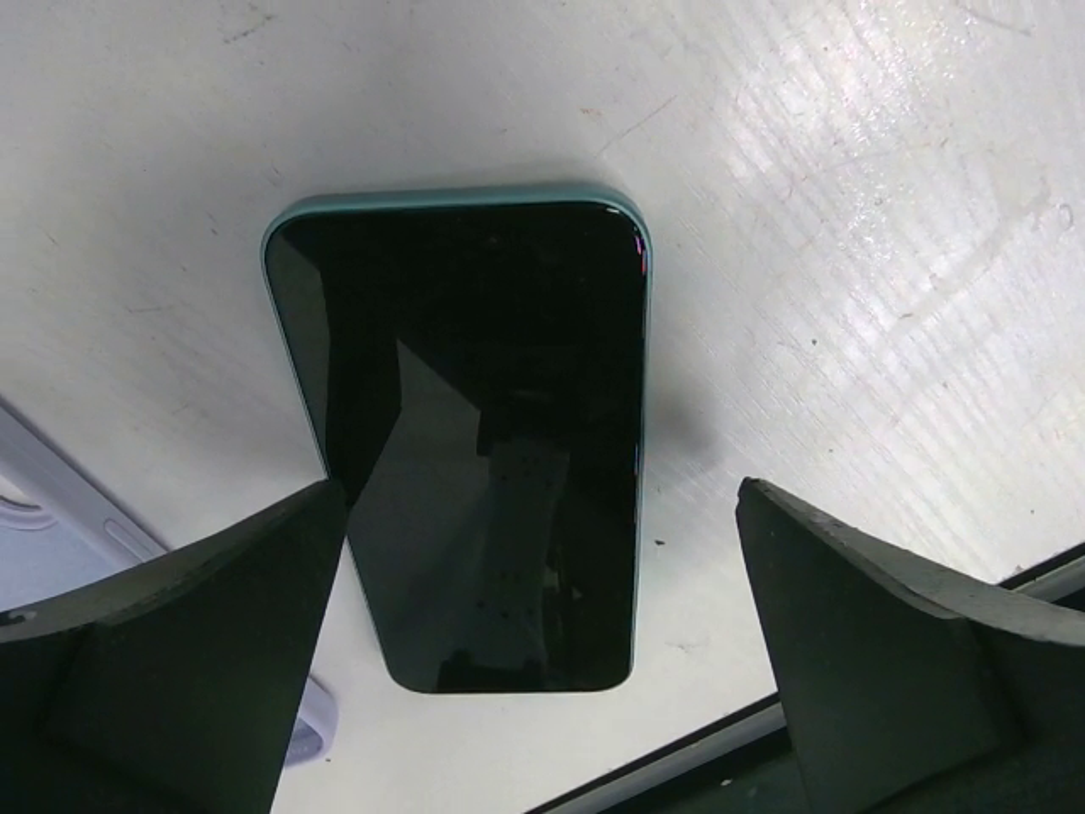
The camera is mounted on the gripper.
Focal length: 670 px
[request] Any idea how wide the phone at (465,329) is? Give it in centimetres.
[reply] 7.1 cm
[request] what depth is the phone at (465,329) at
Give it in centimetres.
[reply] 12.8 cm
